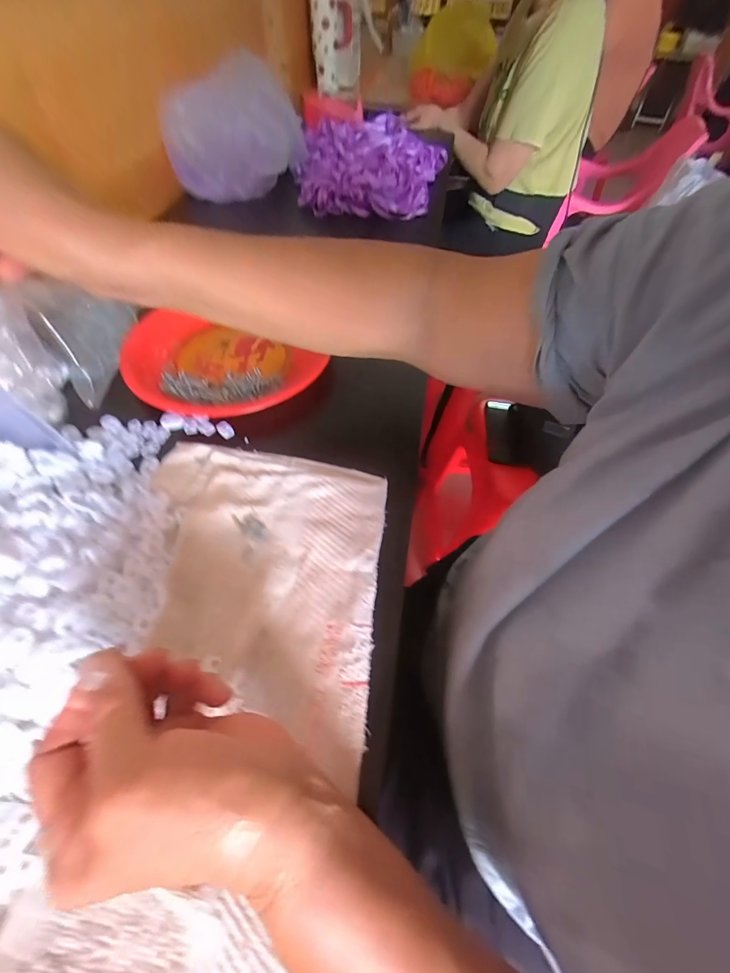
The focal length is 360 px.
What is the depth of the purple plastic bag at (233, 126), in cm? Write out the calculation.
Edge pixels: (172, 169), (291, 100)
Actual span: about 23.3 cm
Span in pixels = sqrt((291 - 172)^2 + (169 - 100)^2) = 138 px
Depth = focal length * actual span / span in pixels = 360 * 23.3 / 138 = 60.8 cm
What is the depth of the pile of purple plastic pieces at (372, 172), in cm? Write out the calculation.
Edge pixels: (298, 167), (446, 166)
Actual span: about 26.5 cm
Span in pixels = sqrt((446 - 298)^2 + (167 - 166)^2) = 148 px
Depth = focal length * actual span / span in pixels = 360 * 26.5 / 148 = 64.5 cm
